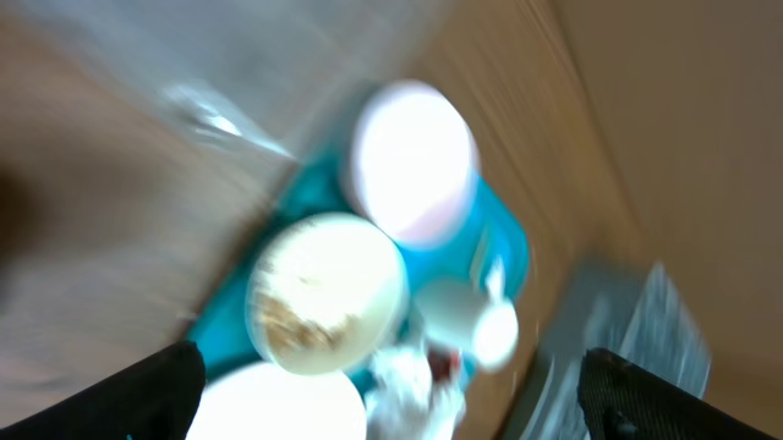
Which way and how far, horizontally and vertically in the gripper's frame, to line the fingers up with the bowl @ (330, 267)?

Left: 4.8 cm, down: 9.7 cm.

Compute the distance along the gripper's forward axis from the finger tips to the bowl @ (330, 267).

19.4 cm.

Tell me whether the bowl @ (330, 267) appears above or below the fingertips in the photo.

Above.

